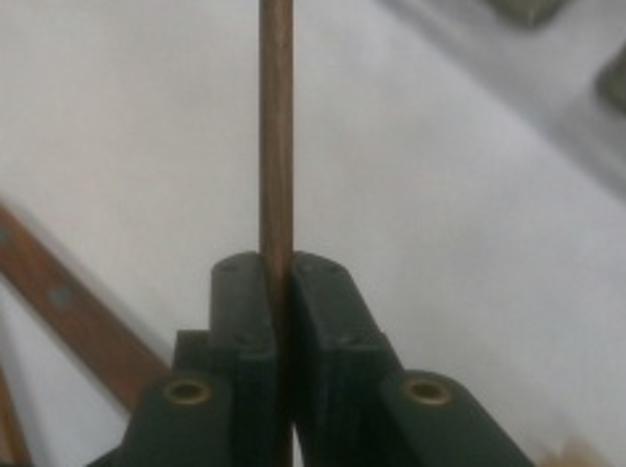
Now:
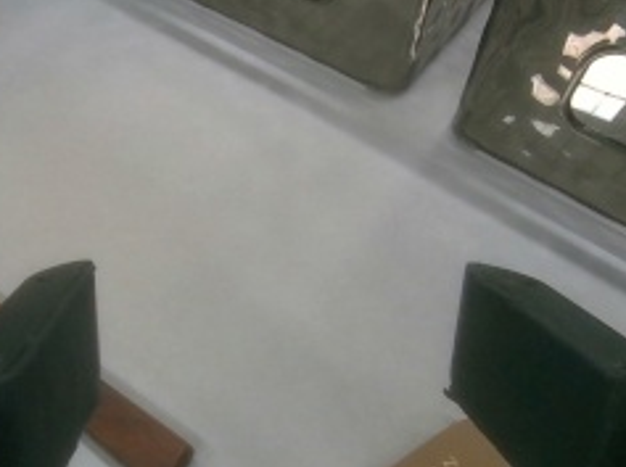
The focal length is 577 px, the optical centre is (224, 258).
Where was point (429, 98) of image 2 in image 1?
[572, 40]
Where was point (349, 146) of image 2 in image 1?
[465, 89]
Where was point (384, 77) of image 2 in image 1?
[520, 6]
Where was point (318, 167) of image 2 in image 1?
[423, 110]
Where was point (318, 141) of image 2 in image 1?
[427, 76]
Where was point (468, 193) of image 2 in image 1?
[602, 172]
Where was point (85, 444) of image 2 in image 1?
[118, 411]
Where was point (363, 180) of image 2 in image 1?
[476, 136]
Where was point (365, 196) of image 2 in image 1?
[476, 157]
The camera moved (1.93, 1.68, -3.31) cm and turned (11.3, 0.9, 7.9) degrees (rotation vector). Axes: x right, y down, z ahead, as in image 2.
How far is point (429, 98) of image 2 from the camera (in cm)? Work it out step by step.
Same point in image 1: (572, 40)
Lens distortion: small
With the camera's turn undone = (572, 40) rotated by (-11.3, -0.9, -7.9) degrees = (516, 122)
Parallax in x = 516 - 429 = 87 px
Pixels from centre = 516 - 224 = 292 px
Depth = (focal length × move right - pixels from centre × move ahead) / parallax = (577 × 1.93 - 292 × (-3.31)) / 87 = (1113.61 - (-966.52)) / 87 = 2080.13 / 87 = 23.9 cm
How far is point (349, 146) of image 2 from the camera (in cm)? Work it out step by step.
Same point in image 1: (465, 89)
Lens distortion: small
With the camera's turn undone = (465, 89) rotated by (-11.3, -0.9, -7.9) degrees = (428, 179)
Parallax in x = 428 - 349 = 79 px
Pixels from centre = 428 - 224 = 204 px
Depth = (focal length × move right - pixels from centre × move ahead) / parallax = (577 × 1.93 - 204 × (-3.31)) / 79 = (1113.61 - (-675.24)) / 79 = 1788.85 / 79 = 22.6 cm
